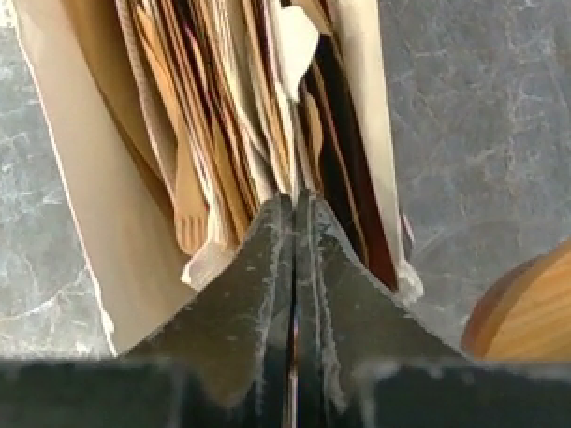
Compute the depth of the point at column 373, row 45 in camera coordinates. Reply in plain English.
Roughly 166mm from the viewpoint.
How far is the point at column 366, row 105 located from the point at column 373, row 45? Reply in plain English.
About 13mm.
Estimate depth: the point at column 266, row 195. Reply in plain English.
About 164mm from the camera.
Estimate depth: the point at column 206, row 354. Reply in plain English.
Somewhere near 81mm.
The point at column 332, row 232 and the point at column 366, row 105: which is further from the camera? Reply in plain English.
Farther: the point at column 366, row 105
